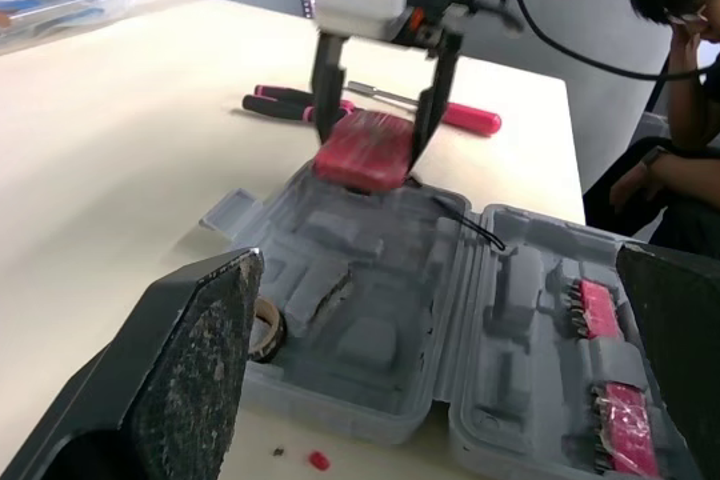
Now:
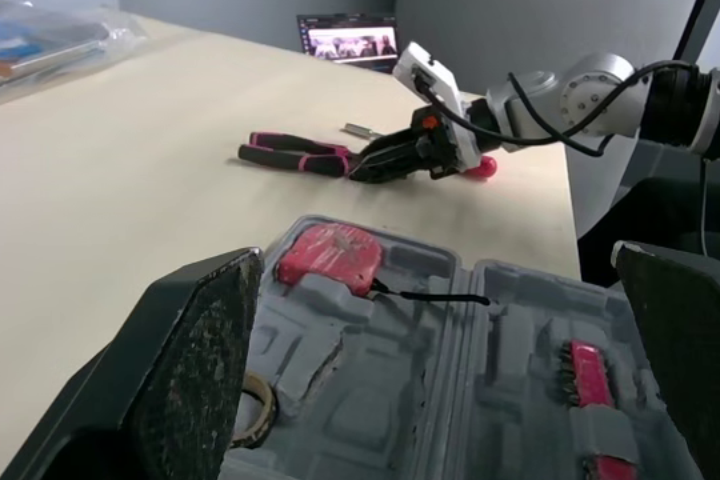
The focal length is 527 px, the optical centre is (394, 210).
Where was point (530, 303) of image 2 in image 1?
[537, 245]
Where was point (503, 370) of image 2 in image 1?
[512, 302]
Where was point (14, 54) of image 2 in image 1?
[12, 6]
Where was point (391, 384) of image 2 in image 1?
[399, 313]
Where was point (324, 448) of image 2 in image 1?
[332, 369]
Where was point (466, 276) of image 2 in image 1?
[475, 219]
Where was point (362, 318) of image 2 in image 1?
[370, 253]
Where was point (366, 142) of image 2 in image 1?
[369, 99]
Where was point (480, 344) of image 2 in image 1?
[488, 280]
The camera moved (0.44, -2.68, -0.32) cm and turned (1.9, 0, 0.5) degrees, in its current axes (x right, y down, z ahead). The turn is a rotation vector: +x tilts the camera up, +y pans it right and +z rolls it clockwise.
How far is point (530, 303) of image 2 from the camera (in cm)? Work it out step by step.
Same point in image 1: (537, 245)
Lens distortion: small
Corrected for the turn = (537, 245) rotated by (-1.9, 0, -0.5) degrees = (538, 261)
Shift in y = 261 − 303 = -42 px
Pixels from centre = 261 − 210 = 51 px
Depth = (focal length × move down − pixels from centre × move ahead) / shift = (527 × (-2.68) − 51 × (-0.32)) / (-42) = (-1412.36 − (-16.32)) / (-42) = -1396.04 / (-42) = 33.2 cm
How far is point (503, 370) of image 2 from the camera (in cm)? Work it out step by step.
Same point in image 1: (512, 302)
Lens distortion: small
Corrected for the turn = (512, 302) rotated by (-1.9, 0, -0.5) degrees = (514, 319)
Shift in y = 319 − 370 = -51 px
Pixels from centre = 319 − 210 = 109 px
Depth = (focal length × move down − pixels from centre × move ahead) / shift = (527 × (-2.68) − 109 × (-0.32)) / (-51) = (-1412.36 − (-34.88)) / (-51) = -1377.48 / (-51) = 27.0 cm
